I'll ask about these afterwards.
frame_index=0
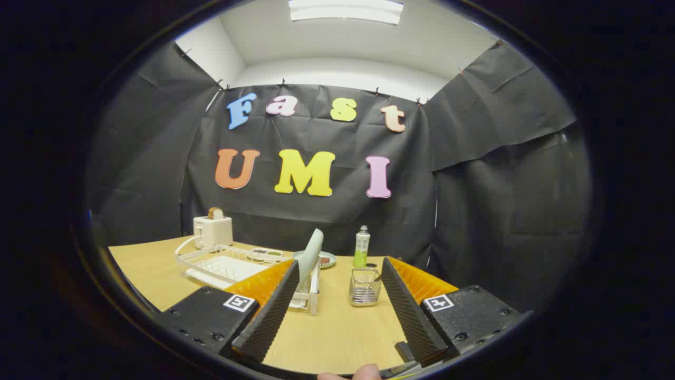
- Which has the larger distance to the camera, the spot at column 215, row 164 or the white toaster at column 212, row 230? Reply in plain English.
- The spot at column 215, row 164 is further.
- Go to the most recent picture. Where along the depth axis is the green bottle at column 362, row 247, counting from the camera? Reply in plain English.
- Roughly 28 in.
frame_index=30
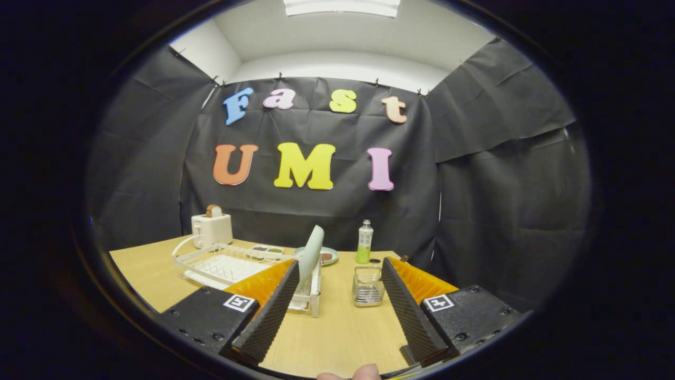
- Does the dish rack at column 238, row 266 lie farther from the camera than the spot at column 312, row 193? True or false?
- false
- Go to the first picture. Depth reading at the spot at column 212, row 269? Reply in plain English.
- Somewhere near 15 in.
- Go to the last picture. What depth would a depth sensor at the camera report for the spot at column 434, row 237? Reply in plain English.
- Roughly 42 in.
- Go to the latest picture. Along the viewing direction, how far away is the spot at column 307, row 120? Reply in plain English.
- Approximately 41 in.
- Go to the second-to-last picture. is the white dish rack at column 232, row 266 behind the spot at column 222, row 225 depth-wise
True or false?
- false
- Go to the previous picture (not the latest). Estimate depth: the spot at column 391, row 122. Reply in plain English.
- About 46 in.
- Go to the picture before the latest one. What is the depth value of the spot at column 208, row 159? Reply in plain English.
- Maybe 36 in.
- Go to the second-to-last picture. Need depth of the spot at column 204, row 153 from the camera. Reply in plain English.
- 35 in.
